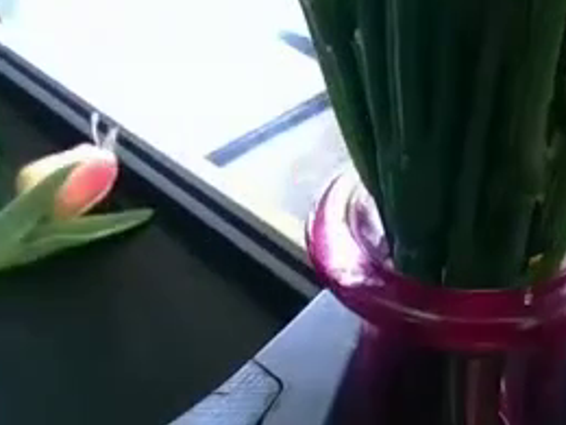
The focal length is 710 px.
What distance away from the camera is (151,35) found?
7.913 feet

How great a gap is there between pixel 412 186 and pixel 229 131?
73.57 inches

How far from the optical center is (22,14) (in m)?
2.65

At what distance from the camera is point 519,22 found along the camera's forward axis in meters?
0.06

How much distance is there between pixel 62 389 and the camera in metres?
0.31

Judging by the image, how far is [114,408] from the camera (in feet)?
0.98

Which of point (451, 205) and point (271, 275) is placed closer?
point (451, 205)

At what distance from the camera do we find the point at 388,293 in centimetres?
7.7

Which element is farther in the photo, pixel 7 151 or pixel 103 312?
pixel 7 151

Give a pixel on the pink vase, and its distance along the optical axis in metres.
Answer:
[473, 317], 0.072 metres

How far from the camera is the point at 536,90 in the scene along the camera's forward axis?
6.3 centimetres

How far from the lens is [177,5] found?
257.6 centimetres

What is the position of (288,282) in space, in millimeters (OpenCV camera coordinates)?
(4, 31, 323)

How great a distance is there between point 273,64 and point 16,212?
188.0 cm

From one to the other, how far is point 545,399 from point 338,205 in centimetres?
3.5

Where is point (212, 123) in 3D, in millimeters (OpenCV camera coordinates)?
(-181, -244, 1969)

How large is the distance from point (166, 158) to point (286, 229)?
0.292ft
